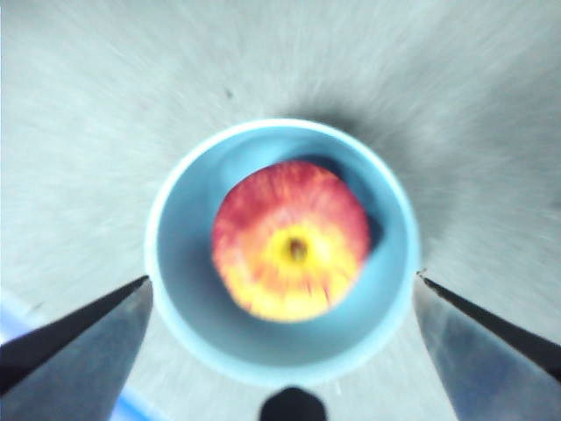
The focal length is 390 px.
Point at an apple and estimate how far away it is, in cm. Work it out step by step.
Position in the image: (291, 232)
Edge pixels: (221, 278), (360, 205)
Apparent size = √((360 - 221)² + (278 - 205)²) = 157 px
Real size ≈ 6.8 cm
Depth = focal length · real size / apparent size = 390 · 6.8 / 157 = 16.9 cm
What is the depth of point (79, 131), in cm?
22.8
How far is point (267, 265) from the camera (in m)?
0.17
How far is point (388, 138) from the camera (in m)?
0.22
